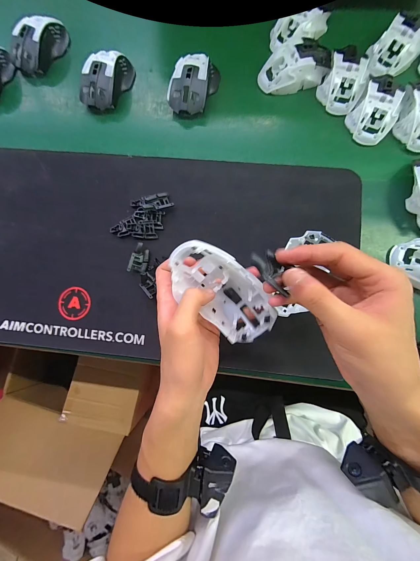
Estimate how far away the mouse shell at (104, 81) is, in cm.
39.4
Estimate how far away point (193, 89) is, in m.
0.366
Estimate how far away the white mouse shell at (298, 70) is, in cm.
37.8
